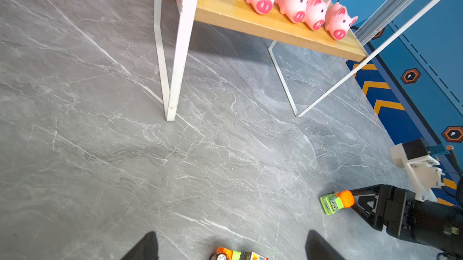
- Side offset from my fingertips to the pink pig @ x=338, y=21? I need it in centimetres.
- 13.7 centimeters right.
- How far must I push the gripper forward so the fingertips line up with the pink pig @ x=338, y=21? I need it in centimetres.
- Approx. 21.0 centimeters.
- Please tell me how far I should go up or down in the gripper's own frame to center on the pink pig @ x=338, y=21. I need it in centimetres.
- 11.3 centimeters up.
